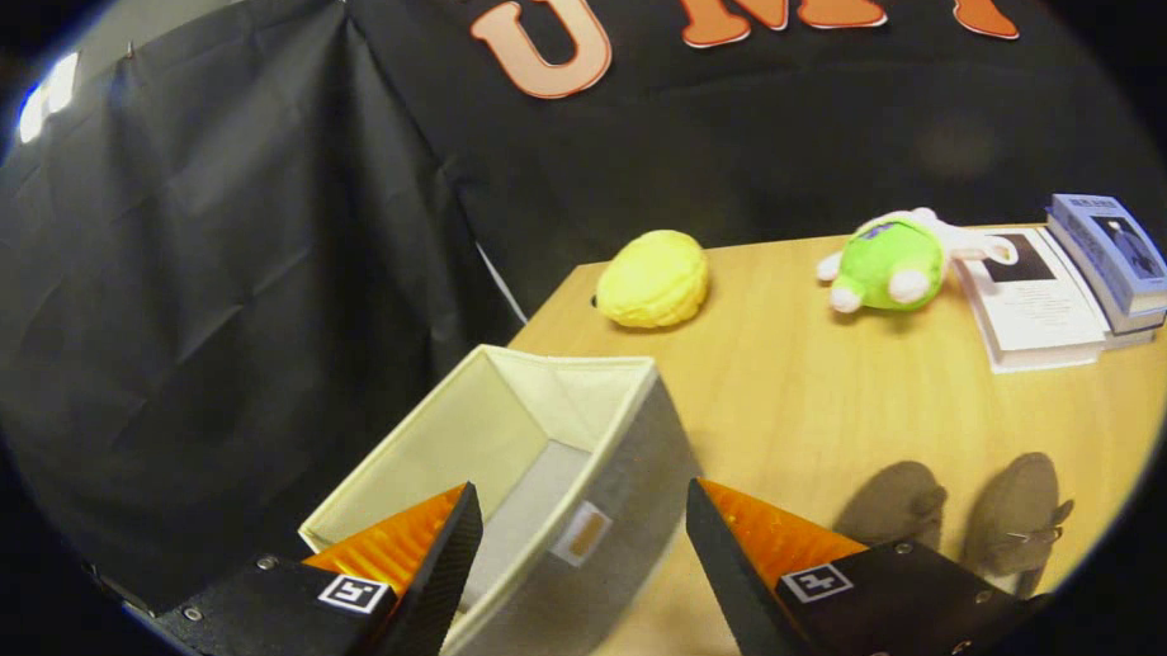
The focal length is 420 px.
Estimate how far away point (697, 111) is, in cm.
63.6
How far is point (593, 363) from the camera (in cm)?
28.8
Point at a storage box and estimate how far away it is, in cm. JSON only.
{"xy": [516, 478], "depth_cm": 40.2}
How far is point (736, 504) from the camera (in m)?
0.113
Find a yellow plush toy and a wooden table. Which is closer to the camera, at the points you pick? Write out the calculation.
Yellow plush toy: at (652, 279), depth ≈ 52.9 cm
Wooden table: at (822, 401), depth ≈ 34.7 cm
Compare the depths: 34.7 < 52.9
Closer: wooden table
